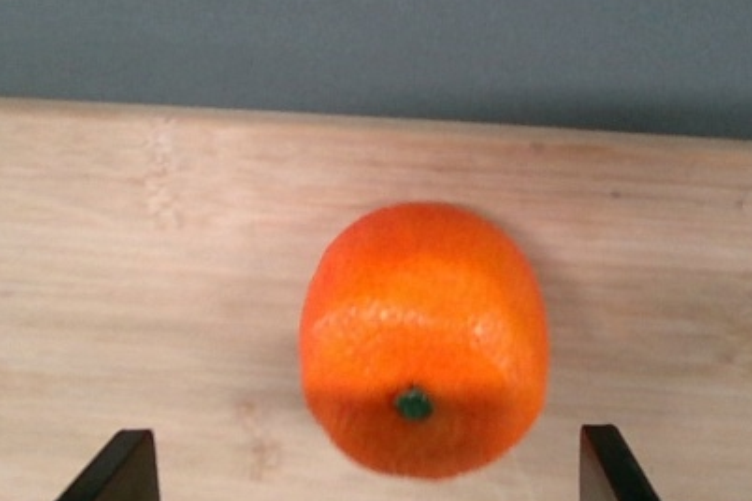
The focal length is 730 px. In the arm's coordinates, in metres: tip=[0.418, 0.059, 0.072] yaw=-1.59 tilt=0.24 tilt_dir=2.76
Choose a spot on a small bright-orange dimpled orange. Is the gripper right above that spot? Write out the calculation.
Small bright-orange dimpled orange: pixel (421, 324)
Spot straight below the gripper: (380, 435)
Offset right in the image ≈ 0.011 m
Offset up in the image ≈ 0.030 m
Image right, in the arm's axes = (cos(yaw), sin(yaw)) = (cos(-1.59), sin(-1.59)) = (-0.019, -1.000)
Image up, in the arm's axes = (-sin(yaw), cos(yaw)) = (1.000, -0.019)
Move = offset right · image right + offset up · image up = 0.011 · (-0.019, -1.000) + 0.030 · (1.000, -0.019) = (0.030, -0.012) m
Target = tip + move = (0.418, 0.059) + (0.030, -0.012) = (0.448, 0.047) m
Length of the move = √(0.030² + (-0.012)²) = 0.032 m
Lined up (within 0.02 m)? 0.032 ≥ 0.02, so no
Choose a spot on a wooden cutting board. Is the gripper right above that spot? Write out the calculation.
Wooden cutting board: pixel (109, 258)
Spot straight below the gripper: (380, 435)
Offset right in the image ≈ -0.092 m
Offset up in the image ≈ 0.023 m
Image right, in the arm's axes = (cos(yaw), sin(yaw)) = (cos(-1.59), sin(-1.59)) = (-0.019, -1.000)
Image up, in the arm's axes = (-sin(yaw), cos(yaw)) = (1.000, -0.019)
Move = offset right · image right + offset up · image up = -0.092 · (-0.019, -1.000) + 0.023 · (1.000, -0.019) = (0.025, 0.092) m
Target = tip + move = (0.418, 0.059) + (0.025, 0.092) = (0.443, 0.151) m
Length of the move = √(0.025² + 0.092²) = 0.095 m
Lined up (within 0.02 m)? 0.095 ≥ 0.02, so no
